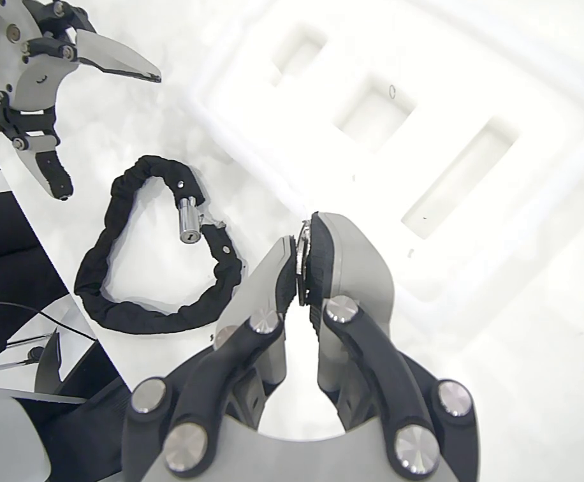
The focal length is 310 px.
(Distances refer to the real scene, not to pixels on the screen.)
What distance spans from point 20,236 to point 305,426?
74.5 cm

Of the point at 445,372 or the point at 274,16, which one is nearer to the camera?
the point at 445,372

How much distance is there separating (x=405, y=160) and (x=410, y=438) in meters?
0.20

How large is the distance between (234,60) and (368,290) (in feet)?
0.88

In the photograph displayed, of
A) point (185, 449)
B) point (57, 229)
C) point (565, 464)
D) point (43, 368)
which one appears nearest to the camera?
point (185, 449)

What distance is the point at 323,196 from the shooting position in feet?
0.78

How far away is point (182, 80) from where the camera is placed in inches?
13.57

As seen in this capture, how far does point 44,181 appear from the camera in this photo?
0.804 ft

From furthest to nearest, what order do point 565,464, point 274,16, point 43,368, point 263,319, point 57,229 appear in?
1. point 43,368
2. point 57,229
3. point 274,16
4. point 565,464
5. point 263,319

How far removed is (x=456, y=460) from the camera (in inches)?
2.31

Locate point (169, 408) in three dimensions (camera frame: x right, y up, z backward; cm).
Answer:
(-2.9, -3.9, -7.2)

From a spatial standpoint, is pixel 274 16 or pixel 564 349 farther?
pixel 274 16

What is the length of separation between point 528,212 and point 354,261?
0.16 meters

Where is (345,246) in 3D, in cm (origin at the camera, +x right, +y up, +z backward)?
(1.6, -0.2, -9.6)

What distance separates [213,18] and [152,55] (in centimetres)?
8.9

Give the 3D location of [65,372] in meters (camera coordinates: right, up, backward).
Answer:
(-0.528, -0.304, -0.716)

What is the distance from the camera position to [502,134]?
197 millimetres

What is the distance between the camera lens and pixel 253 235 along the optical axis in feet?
0.99

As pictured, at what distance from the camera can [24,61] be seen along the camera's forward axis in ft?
0.67

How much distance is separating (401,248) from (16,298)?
793mm

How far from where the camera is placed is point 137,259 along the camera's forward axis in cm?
35.7

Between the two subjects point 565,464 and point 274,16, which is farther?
point 274,16

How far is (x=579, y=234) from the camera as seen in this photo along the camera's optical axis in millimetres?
201
